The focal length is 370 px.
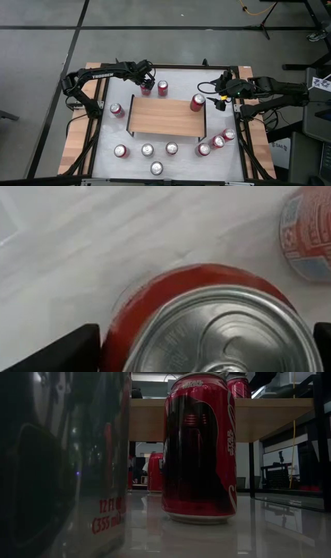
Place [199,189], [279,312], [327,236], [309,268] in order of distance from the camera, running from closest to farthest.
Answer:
[279,312] < [327,236] < [309,268] < [199,189]

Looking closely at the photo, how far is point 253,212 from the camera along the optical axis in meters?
0.21

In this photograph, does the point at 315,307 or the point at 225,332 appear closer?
the point at 225,332

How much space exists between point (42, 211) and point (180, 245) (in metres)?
0.08

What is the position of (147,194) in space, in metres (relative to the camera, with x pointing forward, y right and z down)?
(0.207, -0.010, -0.048)

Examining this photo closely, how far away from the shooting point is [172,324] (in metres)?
0.09

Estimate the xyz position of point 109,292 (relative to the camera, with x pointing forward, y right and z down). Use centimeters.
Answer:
(20.6, -3.1, 0.7)

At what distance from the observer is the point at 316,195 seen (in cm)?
16.8

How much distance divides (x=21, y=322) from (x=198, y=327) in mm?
143

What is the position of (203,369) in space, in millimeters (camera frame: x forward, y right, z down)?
(90, 9, 22)

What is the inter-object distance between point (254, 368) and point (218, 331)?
1.3 cm

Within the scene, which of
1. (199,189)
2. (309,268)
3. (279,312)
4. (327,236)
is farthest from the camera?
(199,189)

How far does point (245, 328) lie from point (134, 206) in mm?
132

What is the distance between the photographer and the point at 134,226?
206mm

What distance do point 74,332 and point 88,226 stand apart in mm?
115

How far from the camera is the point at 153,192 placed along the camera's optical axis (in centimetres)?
20.7

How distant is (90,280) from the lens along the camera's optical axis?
205 millimetres

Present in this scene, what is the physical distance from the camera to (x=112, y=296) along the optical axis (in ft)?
0.68

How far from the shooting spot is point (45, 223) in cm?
20.2

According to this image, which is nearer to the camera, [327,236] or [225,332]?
[225,332]

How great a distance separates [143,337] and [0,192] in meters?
0.15

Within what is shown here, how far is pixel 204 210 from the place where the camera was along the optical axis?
21.0cm

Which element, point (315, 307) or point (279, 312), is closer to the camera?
point (279, 312)
